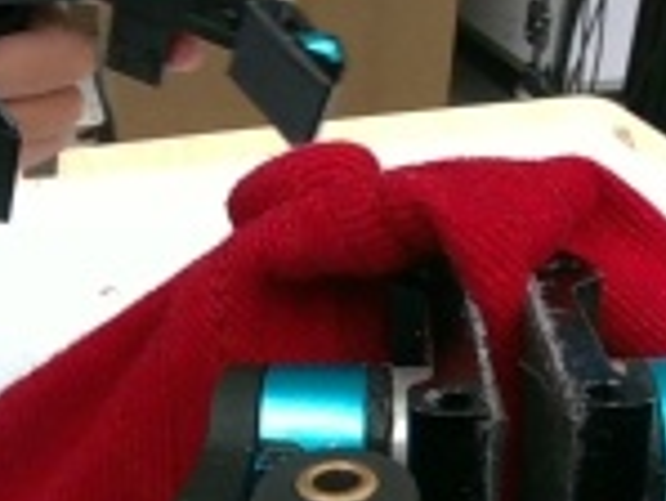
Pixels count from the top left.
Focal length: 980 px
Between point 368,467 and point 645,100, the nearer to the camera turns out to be point 368,467.
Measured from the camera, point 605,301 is ten centimetres away.
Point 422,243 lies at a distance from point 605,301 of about two centimetres.
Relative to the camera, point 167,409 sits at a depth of ten centimetres.
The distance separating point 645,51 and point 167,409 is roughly one hundred fifty-two centimetres.
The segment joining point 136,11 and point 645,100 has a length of one hundred thirty-eight centimetres.
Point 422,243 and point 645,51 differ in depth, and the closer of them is point 422,243.
